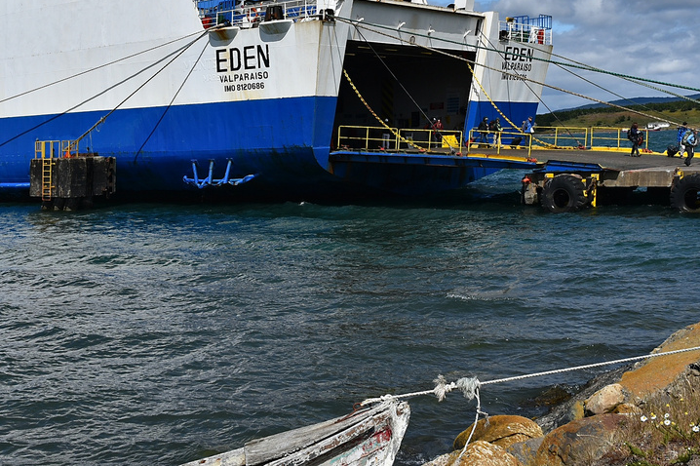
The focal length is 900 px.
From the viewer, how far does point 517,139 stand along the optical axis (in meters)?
30.9

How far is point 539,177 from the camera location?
89.5ft

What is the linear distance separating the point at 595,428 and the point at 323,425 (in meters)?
2.06

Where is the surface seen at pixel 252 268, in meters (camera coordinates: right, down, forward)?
(-2.02, 0.70, 18.54)

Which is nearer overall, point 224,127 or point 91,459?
point 91,459

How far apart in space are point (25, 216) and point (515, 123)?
16460 millimetres

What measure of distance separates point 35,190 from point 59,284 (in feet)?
42.2

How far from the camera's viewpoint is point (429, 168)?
3063 cm

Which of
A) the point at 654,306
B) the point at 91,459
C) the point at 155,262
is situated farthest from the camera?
the point at 155,262

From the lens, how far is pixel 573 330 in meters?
13.3

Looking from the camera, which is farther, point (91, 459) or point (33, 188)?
point (33, 188)

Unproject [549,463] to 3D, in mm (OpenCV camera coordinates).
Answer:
(1464, 1686, 7069)

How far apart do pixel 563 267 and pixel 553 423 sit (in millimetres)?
9071

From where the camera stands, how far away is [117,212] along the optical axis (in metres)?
29.2

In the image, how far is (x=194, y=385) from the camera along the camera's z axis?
11.1 m

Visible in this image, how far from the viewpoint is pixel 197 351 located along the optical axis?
12649 mm

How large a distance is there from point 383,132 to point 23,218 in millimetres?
12042

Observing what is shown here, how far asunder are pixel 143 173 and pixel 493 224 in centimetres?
1172

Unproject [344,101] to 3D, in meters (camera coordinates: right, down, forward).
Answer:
(-0.19, -4.37, 29.61)

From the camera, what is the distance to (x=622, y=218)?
968 inches

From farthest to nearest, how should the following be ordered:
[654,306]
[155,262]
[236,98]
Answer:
[236,98] → [155,262] → [654,306]

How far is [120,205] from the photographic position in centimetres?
3106

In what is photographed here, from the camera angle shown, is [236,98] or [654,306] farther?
[236,98]
